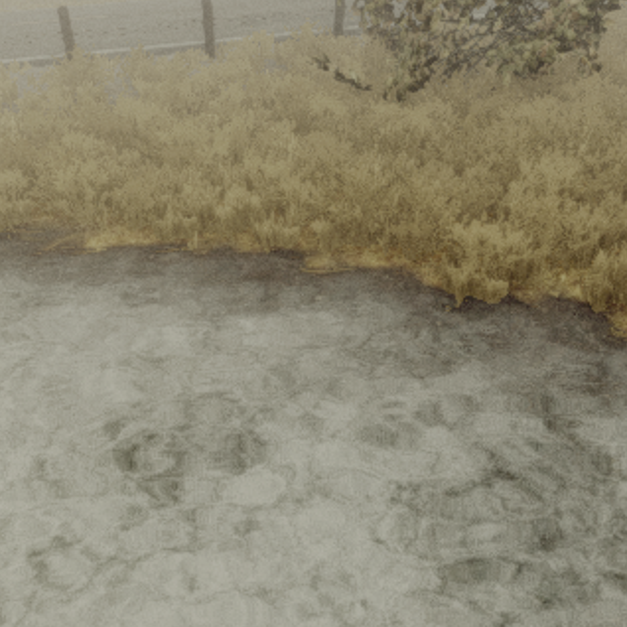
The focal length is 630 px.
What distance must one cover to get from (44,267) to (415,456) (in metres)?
3.93

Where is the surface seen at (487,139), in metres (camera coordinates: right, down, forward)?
(1.83, -1.84, 7.22)

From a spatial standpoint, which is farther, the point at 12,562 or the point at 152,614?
the point at 12,562

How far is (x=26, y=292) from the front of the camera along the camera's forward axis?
5485 millimetres

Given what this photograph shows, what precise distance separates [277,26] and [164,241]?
9422 mm

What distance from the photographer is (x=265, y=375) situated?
15.0 feet

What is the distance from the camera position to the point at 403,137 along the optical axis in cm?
753

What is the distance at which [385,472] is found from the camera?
12.6 feet

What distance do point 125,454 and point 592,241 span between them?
13.7 ft

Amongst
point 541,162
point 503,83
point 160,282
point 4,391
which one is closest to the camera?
point 4,391

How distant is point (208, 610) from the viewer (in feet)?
9.97

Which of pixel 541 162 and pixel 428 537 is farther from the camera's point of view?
pixel 541 162

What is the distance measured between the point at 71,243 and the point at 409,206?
10.9ft

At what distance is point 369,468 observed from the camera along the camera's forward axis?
388cm

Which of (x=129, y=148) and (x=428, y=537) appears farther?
(x=129, y=148)

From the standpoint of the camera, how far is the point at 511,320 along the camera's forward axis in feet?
16.8

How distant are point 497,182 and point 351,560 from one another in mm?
4471

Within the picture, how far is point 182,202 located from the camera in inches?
244

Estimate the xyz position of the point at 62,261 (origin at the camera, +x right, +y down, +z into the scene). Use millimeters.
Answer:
(-2445, -492, 5915)

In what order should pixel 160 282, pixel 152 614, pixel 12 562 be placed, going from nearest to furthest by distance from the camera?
pixel 152 614 < pixel 12 562 < pixel 160 282

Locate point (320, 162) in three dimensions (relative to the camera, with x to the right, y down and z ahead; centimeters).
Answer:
(3, -156, 681)

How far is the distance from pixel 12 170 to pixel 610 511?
21.8 ft

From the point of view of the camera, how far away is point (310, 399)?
436 centimetres
